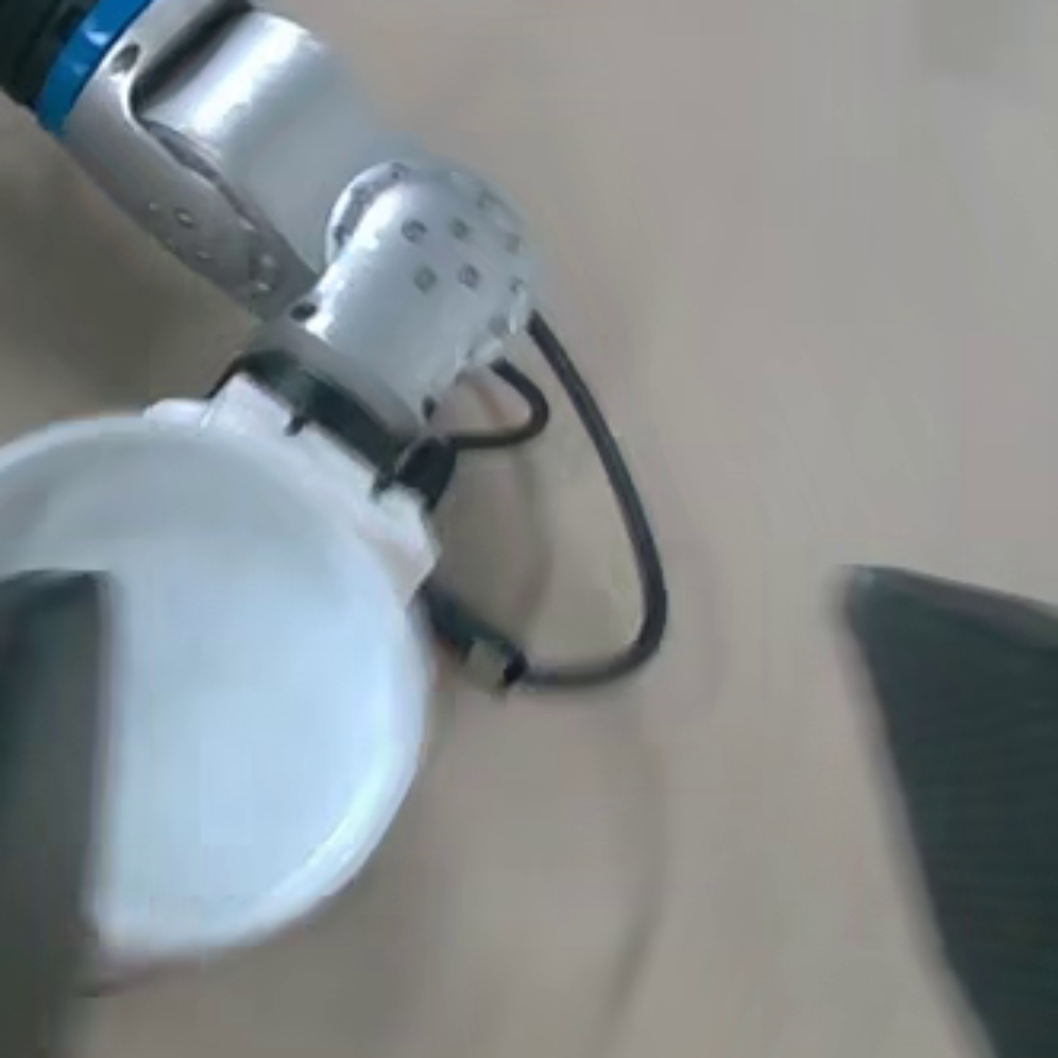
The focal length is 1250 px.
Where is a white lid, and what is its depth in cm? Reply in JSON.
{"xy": [272, 680], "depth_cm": 17.1}
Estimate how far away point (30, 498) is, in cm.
17.0
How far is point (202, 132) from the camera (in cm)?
29.2
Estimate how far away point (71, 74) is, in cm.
29.6
